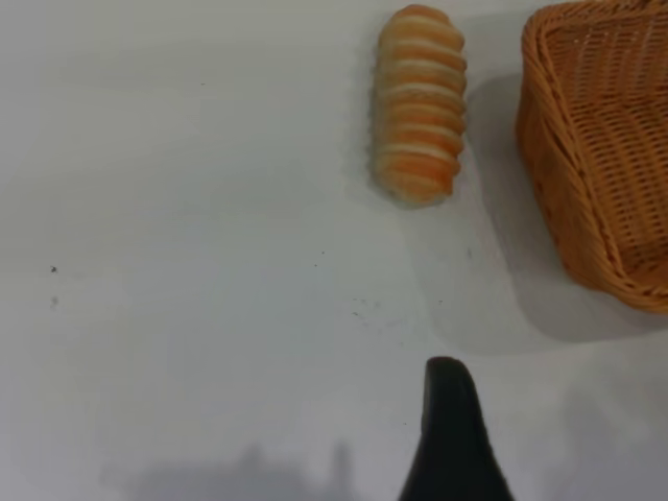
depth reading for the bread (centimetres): 43
